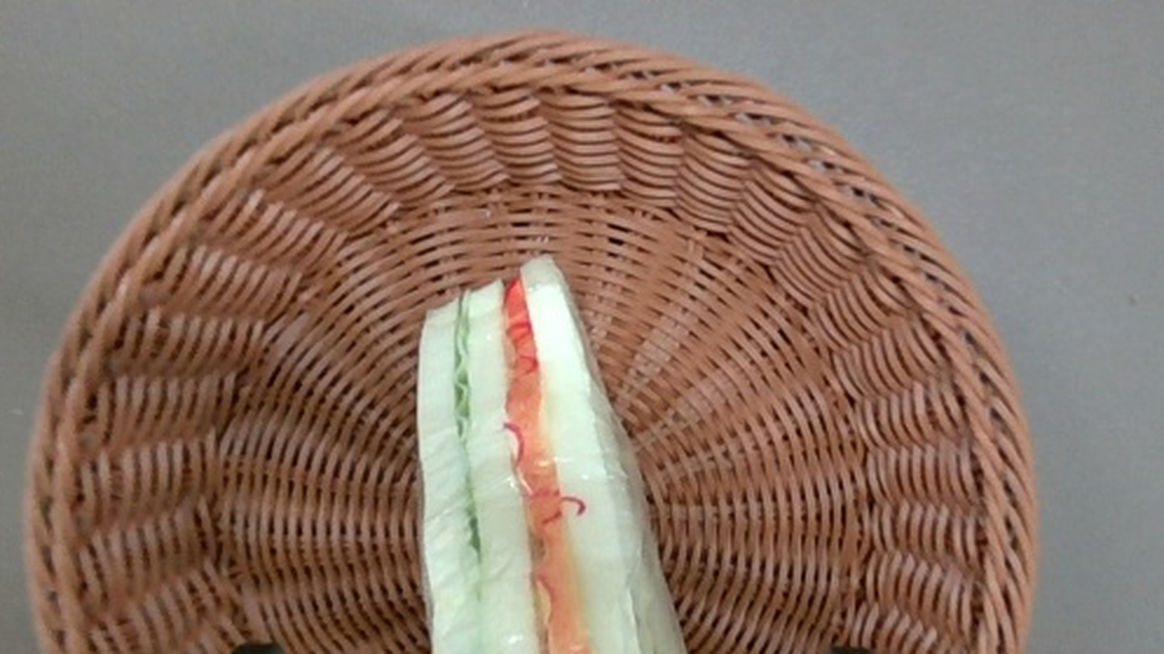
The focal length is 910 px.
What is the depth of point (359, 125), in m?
0.26
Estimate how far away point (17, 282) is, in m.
0.31
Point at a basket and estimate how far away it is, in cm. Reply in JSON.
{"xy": [226, 383], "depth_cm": 29.7}
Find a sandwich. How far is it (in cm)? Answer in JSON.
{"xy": [542, 523], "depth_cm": 21.2}
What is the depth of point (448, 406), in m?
0.23
